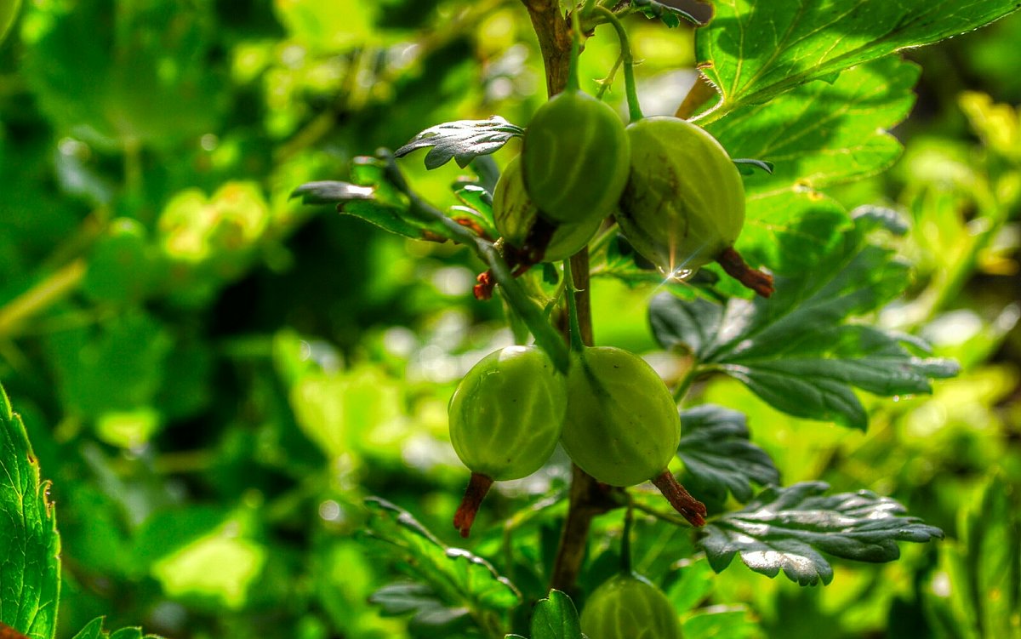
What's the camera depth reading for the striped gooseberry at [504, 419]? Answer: Around 4.8 inches.
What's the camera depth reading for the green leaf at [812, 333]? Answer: Around 6.6 inches.
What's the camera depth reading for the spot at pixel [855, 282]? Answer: Around 6.9 inches.
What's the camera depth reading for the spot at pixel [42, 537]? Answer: Around 4.9 inches.
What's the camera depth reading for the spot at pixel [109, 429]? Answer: Around 8.9 inches.
